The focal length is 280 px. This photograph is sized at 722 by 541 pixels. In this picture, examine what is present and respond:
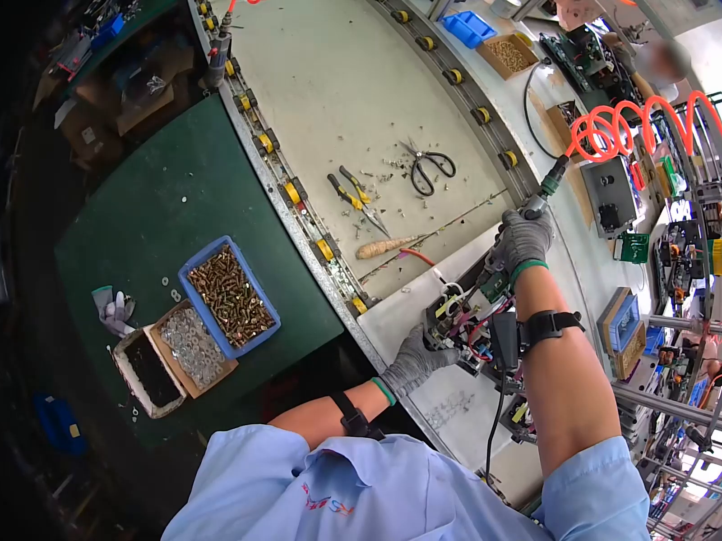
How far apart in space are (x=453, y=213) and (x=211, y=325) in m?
0.610

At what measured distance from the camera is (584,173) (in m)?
0.639

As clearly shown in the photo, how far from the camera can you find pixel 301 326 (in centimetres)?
53.1

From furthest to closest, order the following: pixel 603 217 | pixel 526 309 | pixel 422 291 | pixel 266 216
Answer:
pixel 603 217 > pixel 422 291 > pixel 266 216 > pixel 526 309

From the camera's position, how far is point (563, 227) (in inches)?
24.65

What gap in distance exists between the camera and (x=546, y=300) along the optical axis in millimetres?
271

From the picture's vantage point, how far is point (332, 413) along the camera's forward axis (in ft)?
1.178

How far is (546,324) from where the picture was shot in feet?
0.842

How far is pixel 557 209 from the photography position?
2.040ft

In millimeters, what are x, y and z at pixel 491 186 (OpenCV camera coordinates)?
(357, -235, 681)

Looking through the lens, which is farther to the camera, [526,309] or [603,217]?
[603,217]

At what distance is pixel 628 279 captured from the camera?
2.257 ft

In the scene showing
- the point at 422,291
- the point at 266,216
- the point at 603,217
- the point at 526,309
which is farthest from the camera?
the point at 603,217

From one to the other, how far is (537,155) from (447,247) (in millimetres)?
390

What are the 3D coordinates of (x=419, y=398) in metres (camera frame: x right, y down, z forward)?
(0.128, 0.297, 0.582)

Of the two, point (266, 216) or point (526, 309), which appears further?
point (266, 216)

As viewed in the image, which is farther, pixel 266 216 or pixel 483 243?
pixel 483 243

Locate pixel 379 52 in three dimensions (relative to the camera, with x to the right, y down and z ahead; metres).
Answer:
(0.032, -0.646, 0.635)

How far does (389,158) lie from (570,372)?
594 millimetres

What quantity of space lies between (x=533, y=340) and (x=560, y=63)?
3.583ft

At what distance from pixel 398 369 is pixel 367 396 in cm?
7.0

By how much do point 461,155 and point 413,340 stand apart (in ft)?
1.675

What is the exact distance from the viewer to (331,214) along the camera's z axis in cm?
62.2
